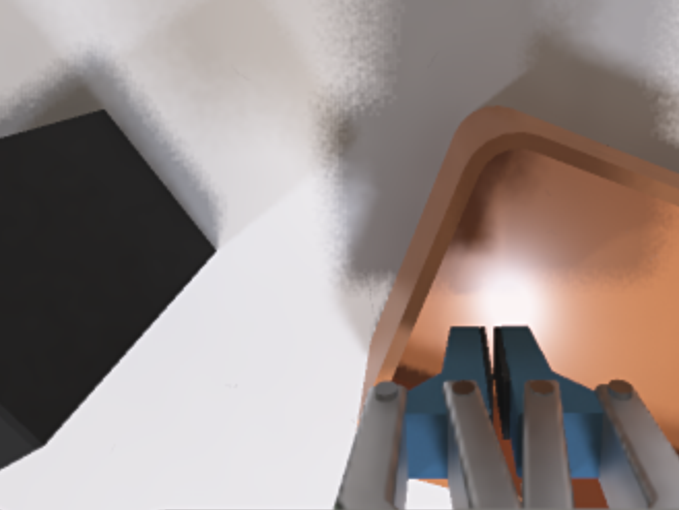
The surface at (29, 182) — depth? 0.122m.
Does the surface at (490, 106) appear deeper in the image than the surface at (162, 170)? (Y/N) N.
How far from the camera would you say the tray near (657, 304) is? 0.151m.
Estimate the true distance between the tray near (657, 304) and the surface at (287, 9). 0.142m.
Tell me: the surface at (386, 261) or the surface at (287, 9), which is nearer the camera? The surface at (287, 9).
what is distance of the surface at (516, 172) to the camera 0.140m.
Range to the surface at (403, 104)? 0.140m.
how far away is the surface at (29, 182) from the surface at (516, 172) 0.117m.
